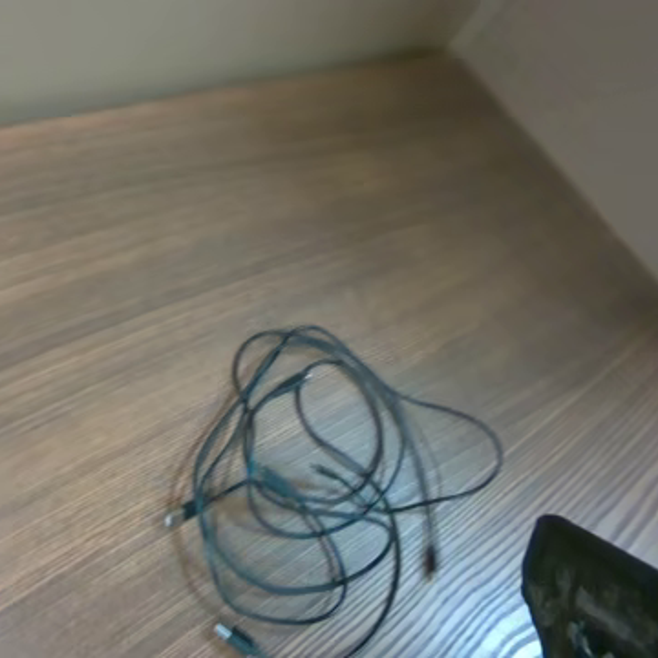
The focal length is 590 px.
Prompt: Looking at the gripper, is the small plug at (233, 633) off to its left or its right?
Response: left

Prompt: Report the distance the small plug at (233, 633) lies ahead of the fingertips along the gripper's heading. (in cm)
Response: 20.8

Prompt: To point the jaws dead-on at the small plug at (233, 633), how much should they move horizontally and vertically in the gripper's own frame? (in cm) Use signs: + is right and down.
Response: (-1.0, 30.3)

